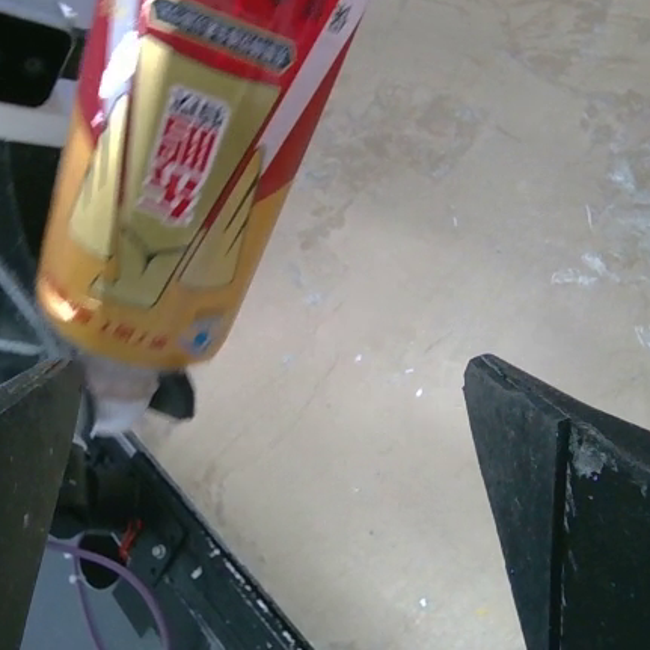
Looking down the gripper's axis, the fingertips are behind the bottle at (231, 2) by 0.070 m.
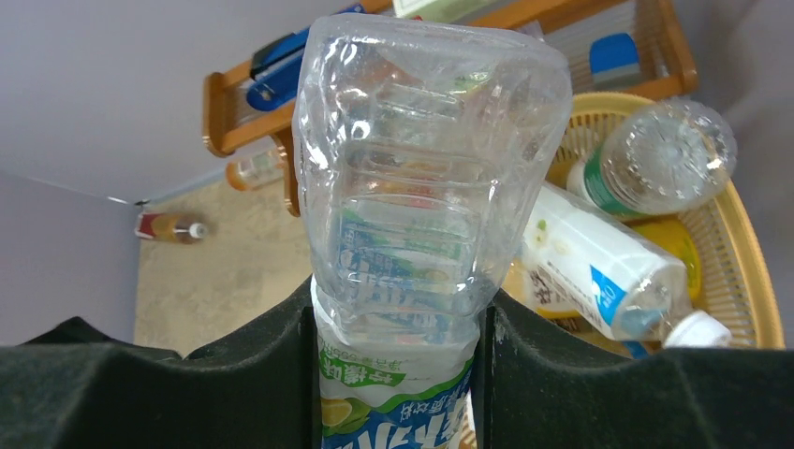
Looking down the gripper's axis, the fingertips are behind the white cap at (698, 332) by 0.010 m.
